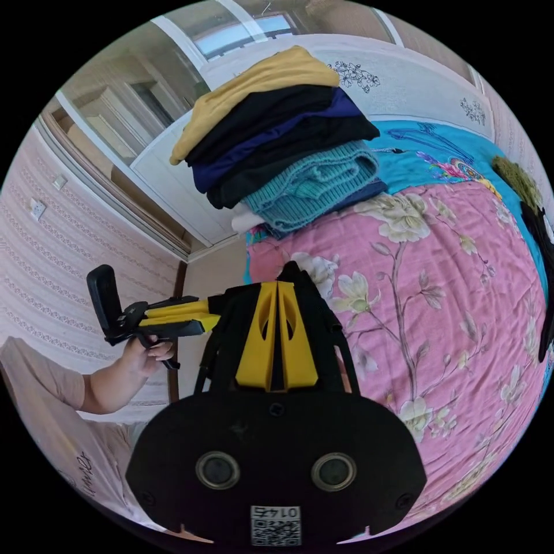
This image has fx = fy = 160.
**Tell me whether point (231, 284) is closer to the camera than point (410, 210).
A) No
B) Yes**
A)

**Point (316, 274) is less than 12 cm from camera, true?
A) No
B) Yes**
A)

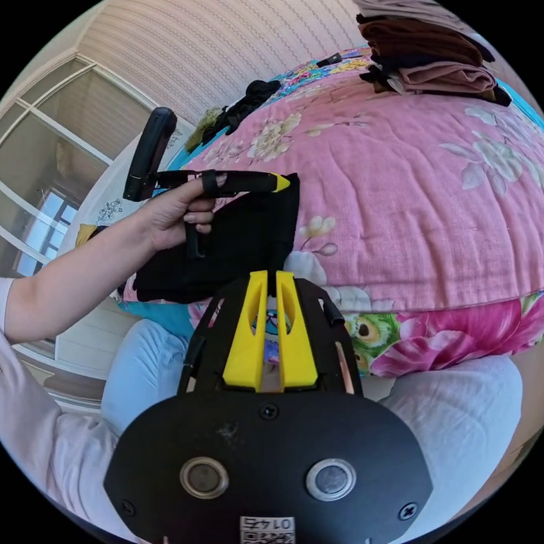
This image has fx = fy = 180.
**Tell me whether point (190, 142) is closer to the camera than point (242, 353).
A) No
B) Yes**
A)

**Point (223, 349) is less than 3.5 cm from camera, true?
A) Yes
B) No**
B)

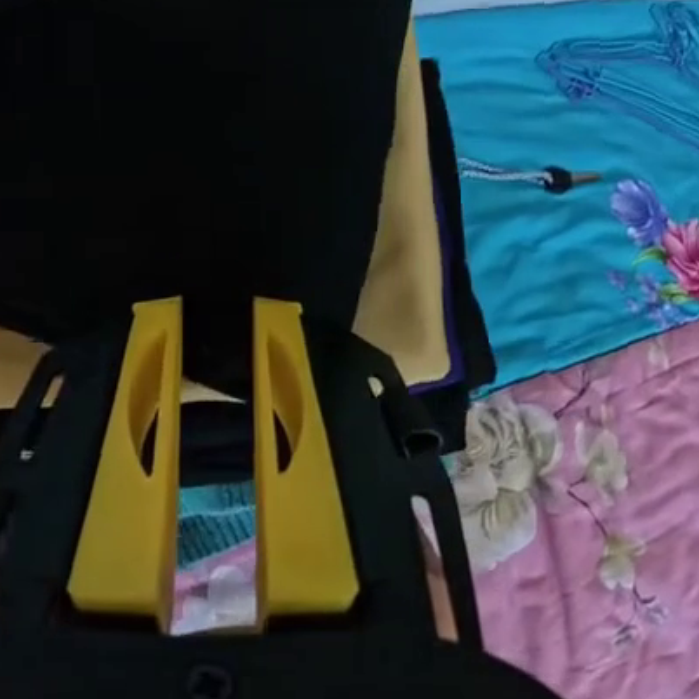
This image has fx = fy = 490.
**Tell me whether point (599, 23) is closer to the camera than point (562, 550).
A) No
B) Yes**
A)

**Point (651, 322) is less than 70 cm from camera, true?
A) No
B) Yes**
B)

